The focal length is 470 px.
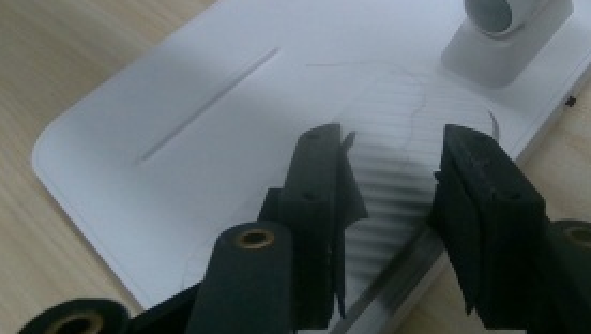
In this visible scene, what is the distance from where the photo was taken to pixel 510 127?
117mm

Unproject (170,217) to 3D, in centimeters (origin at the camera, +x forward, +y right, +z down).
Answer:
(12.8, -3.2, 1.3)

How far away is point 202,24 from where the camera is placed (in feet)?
0.560

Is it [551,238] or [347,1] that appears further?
[347,1]

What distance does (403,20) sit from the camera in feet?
0.487

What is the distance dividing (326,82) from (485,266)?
8.5cm

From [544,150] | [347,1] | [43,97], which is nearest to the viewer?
[544,150]

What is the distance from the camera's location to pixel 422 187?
10.7 centimetres

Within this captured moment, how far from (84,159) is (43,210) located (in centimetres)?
2.4

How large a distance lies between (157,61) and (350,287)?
0.106 m

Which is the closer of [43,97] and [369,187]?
[369,187]

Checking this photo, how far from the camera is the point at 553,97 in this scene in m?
0.120

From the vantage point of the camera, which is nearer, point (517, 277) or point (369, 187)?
point (517, 277)

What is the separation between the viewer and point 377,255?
4.20 inches

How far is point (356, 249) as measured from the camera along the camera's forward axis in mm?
108

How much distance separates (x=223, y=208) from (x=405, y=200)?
49mm

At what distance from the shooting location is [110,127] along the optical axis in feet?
0.500

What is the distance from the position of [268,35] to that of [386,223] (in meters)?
0.087

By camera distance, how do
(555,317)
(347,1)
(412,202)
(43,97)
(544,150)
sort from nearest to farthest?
(555,317) < (412,202) < (544,150) < (347,1) < (43,97)

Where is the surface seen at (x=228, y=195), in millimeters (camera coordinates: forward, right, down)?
(127, -17, 7)

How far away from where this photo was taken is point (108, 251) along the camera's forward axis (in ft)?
0.421

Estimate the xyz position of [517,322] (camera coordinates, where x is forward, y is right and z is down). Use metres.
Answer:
(0.071, 0.035, 0.025)

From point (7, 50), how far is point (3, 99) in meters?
0.028
